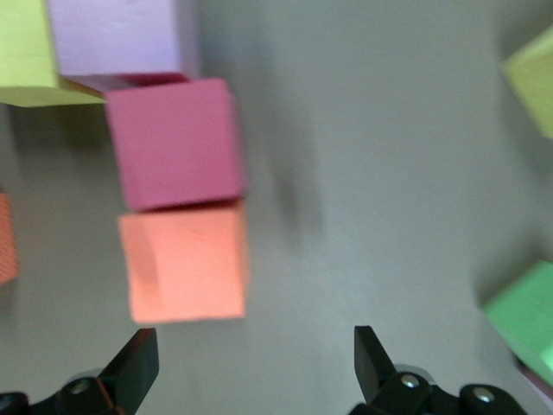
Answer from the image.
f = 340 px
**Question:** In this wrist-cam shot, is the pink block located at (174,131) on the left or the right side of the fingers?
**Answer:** Left

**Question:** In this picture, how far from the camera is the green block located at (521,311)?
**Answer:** About 229 millimeters

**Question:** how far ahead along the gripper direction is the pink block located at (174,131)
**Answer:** About 15 millimeters

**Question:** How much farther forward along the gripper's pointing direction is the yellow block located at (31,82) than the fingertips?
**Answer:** About 13 millimeters

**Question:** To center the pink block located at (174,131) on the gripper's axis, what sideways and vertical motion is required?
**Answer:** 41 millimeters to the left and 97 millimeters up

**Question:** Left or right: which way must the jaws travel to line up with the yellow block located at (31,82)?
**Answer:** Left

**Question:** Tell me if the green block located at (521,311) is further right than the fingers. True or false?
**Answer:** True

